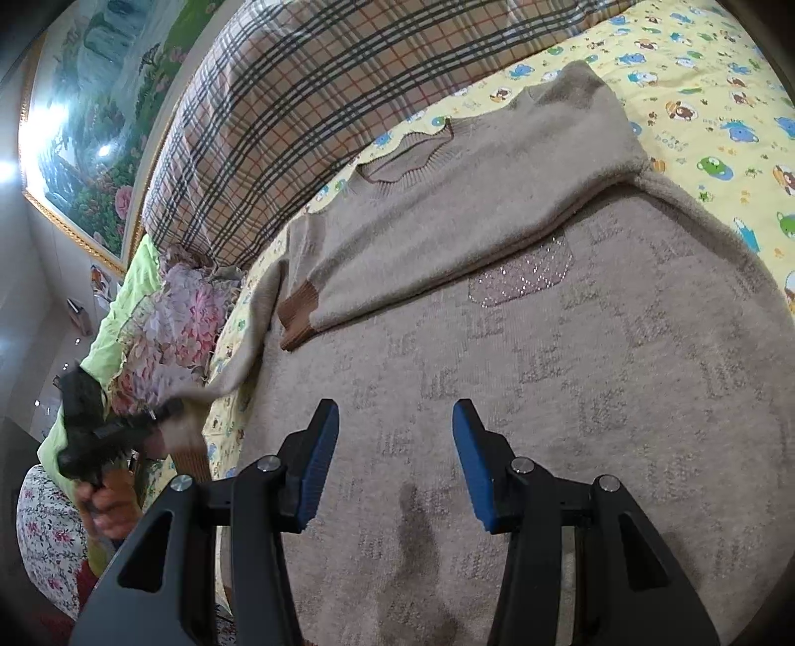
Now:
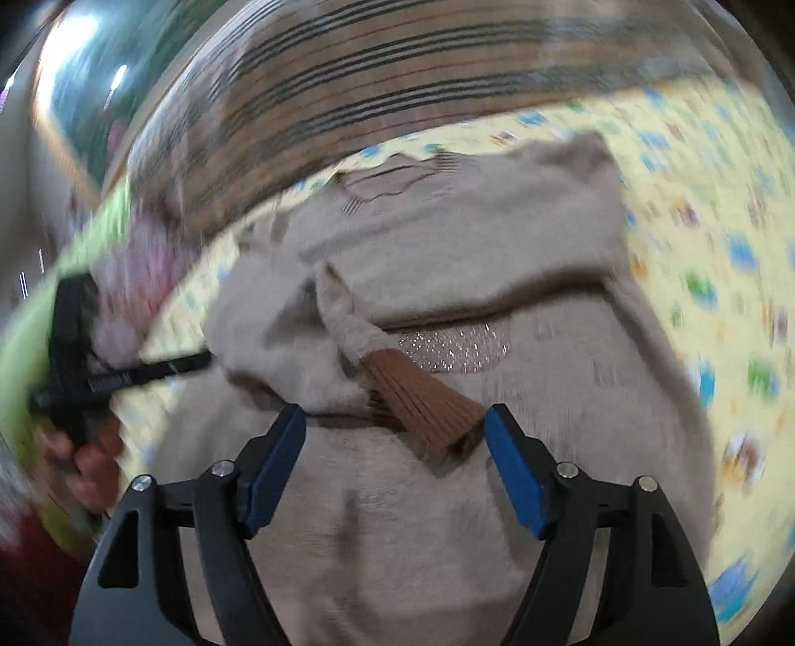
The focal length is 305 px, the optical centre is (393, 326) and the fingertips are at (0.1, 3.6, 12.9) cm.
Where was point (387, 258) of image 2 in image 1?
[433, 220]
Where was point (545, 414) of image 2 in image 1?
[624, 300]
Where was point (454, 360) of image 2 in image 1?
[526, 282]
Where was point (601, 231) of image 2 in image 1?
[617, 140]
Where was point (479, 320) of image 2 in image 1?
[537, 244]
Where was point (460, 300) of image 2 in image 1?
[516, 231]
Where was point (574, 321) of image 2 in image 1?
[620, 219]
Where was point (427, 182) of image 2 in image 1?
[446, 149]
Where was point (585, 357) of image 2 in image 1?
[641, 245]
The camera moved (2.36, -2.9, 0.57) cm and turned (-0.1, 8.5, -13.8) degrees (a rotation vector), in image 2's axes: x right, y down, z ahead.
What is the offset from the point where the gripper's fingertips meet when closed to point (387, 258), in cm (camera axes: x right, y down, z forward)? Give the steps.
Same point in image 1: (433, 220)
Lens distortion: too large to triangulate
Estimated depth: about 25.2 cm
Right of the camera = (x - centre x) * depth / focal length = (387 - 393) * 25.2 / 305 = -0.5 cm
Down from the camera = (y - centre y) * depth / focal length = (258 - 326) * 25.2 / 305 = -5.6 cm
Offset = (right, down, depth) - fingertips = (-0.5, -5.6, 25.2) - (0.1, 3.6, 12.9) = (-0.6, -9.2, 12.3) cm
Between the fingers? no
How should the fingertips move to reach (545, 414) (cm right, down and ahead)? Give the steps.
Same point in image 1: (624, 300)
Lens distortion: large, but it mostly cancels out here
Without the rotation = (624, 300) rotated by (0.1, -8.5, 13.8) degrees = (560, 347)
Parallax in y = 347 - 414 = -67 px
Pixels from centre = 347 - 326 = 21 px
Depth = (focal length * move down - pixels from centre * move ahead) / parallax = (305 * (-2.9) - 21 * 0.57) / (-67) = (-884.5 - 11.97) / (-67) = -896.47 / (-67) = 13.4 cm
Right of the camera: about 7.6 cm
Down from the camera: about 4.4 cm
Offset = (right, down, depth) - fingertips = (7.6, 4.4, 13.4) - (0.1, 3.6, 12.9) = (7.5, 0.8, 0.5) cm
Between the fingers? no
